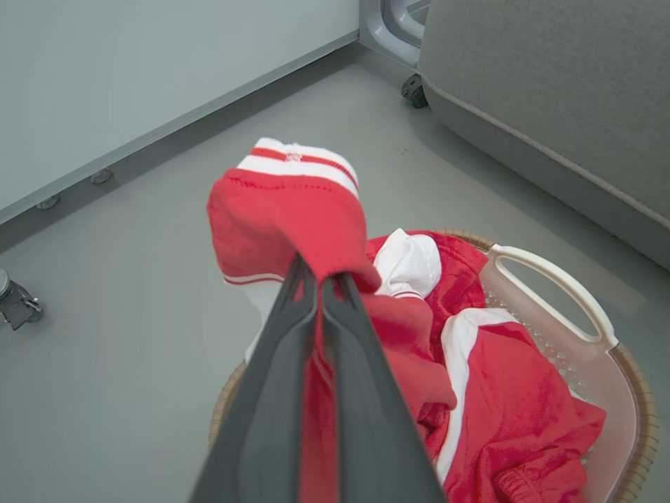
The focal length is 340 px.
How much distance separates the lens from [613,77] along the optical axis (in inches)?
12.84

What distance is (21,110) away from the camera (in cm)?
37.8

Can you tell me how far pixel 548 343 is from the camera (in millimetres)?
322

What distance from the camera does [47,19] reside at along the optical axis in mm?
342

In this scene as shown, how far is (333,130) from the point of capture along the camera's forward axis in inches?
24.35

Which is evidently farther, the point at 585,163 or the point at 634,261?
the point at 634,261

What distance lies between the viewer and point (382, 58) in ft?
2.399

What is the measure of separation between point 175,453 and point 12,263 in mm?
409

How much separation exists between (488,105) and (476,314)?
283 mm

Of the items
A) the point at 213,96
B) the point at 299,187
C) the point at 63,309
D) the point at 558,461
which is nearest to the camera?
the point at 299,187

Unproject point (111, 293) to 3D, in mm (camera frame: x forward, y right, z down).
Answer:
(459, -318, 60)

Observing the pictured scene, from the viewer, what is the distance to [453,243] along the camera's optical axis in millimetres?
307

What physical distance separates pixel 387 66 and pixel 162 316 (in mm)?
652

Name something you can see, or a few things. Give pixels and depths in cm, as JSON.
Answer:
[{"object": "pale wall panel", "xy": [71, 84], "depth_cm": 40.1}]

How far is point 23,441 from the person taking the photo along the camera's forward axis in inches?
14.37

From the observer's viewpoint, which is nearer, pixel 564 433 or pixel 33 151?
pixel 564 433

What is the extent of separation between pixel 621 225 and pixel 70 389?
2.326 feet

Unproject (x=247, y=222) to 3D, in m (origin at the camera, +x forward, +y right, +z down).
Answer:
(0.108, -0.028, -0.010)
